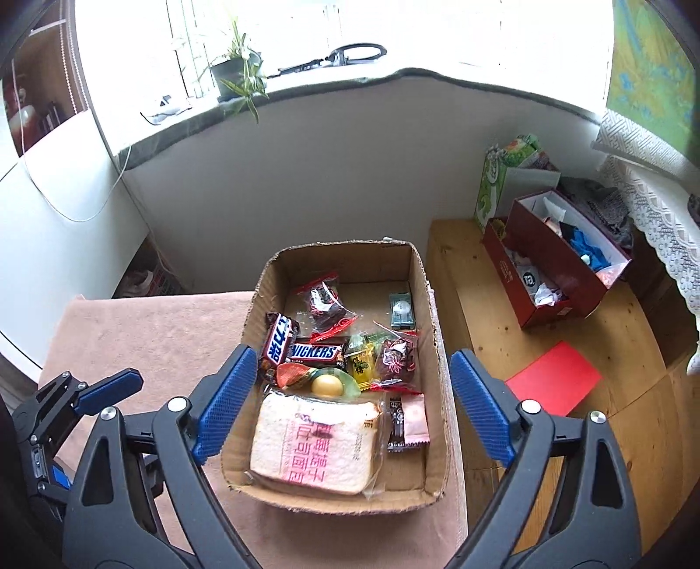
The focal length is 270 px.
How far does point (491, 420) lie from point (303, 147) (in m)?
0.67

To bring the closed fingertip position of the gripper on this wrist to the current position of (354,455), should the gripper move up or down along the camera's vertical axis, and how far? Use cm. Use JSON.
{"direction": "down", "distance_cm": 10.2}

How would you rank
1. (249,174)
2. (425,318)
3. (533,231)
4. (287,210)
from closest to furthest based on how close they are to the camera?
(425,318)
(533,231)
(249,174)
(287,210)

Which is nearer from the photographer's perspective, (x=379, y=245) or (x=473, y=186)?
(x=379, y=245)

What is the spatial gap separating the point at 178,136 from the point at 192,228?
322 millimetres

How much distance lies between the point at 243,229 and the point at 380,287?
61.3 centimetres

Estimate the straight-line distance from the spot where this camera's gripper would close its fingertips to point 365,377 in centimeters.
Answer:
13.7

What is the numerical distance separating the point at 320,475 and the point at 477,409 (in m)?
0.15

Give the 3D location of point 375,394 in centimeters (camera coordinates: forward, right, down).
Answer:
(22.9, 2.2, 10.7)

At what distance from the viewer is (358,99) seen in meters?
0.53

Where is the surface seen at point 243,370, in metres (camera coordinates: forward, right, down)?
(0.098, -0.043, 0.038)

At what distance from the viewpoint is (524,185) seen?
1.849ft

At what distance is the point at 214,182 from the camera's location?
2.157 ft

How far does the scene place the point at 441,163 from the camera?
65.3 cm

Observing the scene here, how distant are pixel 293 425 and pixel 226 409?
14.1cm

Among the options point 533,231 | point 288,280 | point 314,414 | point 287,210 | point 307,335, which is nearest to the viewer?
point 314,414

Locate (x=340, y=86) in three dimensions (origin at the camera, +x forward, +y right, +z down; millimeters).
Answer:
(498, -24, -428)

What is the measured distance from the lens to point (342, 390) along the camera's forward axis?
0.24 metres

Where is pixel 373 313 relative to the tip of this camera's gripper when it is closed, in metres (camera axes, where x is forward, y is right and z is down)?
(0.178, 0.025, 0.006)

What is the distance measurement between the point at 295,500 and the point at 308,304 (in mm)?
213

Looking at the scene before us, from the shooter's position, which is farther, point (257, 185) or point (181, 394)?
point (257, 185)

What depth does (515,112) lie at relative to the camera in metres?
0.52

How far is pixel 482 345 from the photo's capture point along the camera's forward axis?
52.1 cm

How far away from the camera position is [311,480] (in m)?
0.16

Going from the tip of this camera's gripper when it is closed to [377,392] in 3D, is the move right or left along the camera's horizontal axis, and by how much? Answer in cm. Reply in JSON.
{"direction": "right", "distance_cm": 2.3}

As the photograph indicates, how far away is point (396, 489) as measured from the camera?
18.0 centimetres
